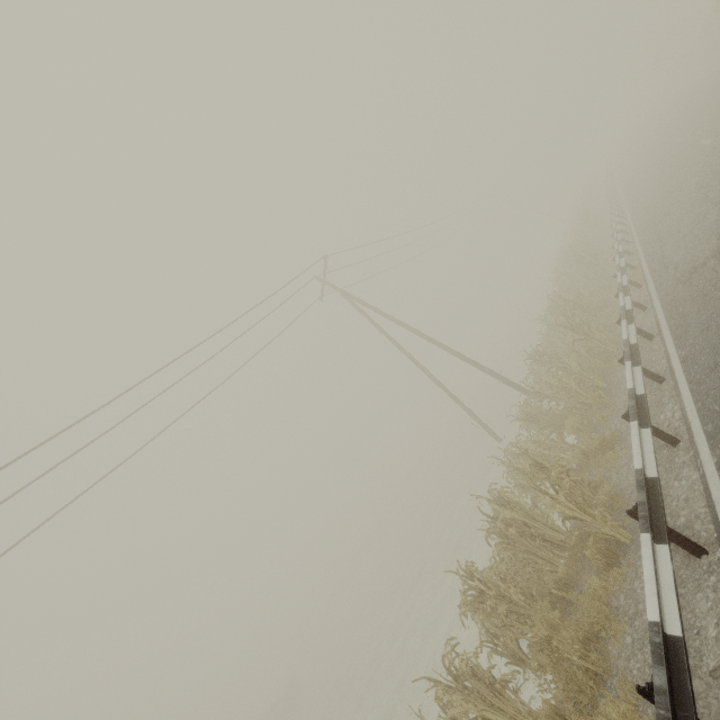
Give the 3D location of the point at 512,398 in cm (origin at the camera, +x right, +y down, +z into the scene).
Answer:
(1067, 272, 2520)

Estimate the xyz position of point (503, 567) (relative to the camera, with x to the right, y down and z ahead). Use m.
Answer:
(2.93, 4.24, 7.36)

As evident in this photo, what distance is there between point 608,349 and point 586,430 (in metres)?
3.45

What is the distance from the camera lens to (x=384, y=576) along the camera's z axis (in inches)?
1284

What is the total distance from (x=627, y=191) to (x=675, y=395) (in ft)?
81.7

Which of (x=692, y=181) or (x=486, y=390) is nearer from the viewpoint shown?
(x=692, y=181)

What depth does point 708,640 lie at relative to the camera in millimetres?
3721

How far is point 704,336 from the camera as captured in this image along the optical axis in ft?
21.3

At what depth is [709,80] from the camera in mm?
19969

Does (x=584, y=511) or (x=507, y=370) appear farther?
(x=507, y=370)

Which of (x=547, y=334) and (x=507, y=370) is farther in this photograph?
(x=507, y=370)

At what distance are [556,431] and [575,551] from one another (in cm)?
440

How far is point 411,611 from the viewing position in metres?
18.0

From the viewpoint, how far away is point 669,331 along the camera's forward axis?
25.9ft

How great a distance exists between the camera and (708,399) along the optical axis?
552 centimetres

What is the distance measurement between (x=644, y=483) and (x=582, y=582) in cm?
275

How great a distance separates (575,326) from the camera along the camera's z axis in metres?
10.9

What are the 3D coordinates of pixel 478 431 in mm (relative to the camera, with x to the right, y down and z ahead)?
(10328, 6217, 31328)

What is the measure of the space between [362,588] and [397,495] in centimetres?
2414

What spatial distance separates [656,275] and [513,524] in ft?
28.5

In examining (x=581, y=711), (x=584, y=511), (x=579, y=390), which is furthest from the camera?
(x=579, y=390)

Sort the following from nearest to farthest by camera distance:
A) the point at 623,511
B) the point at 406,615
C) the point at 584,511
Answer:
1. the point at 584,511
2. the point at 623,511
3. the point at 406,615
